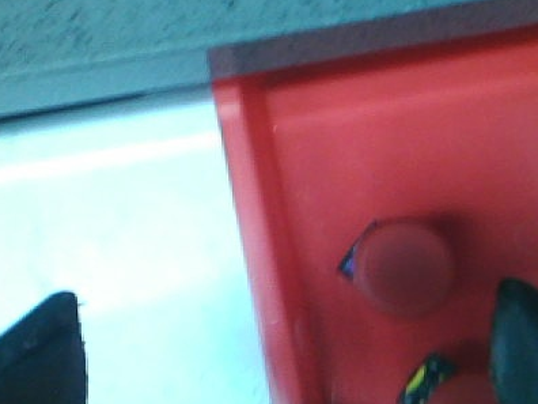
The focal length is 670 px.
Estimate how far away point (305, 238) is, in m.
0.317
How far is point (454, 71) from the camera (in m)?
0.332
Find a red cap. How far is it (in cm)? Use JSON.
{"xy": [404, 264], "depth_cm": 24.4}
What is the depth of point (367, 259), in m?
0.246
